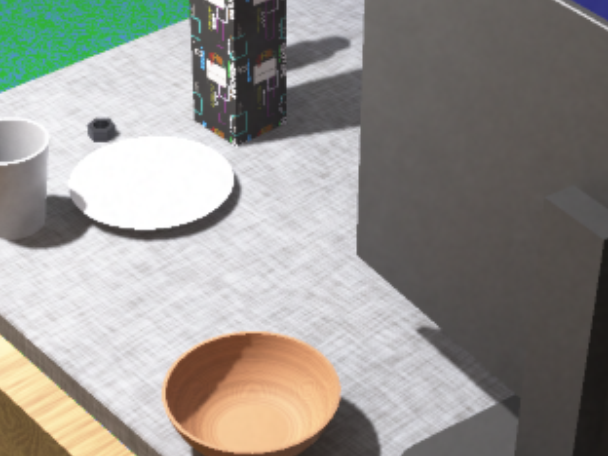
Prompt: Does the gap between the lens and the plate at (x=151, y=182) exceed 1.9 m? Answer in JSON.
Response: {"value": false}

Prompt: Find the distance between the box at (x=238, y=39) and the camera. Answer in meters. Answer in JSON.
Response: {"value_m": 1.42}

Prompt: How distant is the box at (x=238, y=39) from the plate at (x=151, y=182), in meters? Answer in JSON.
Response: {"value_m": 0.17}

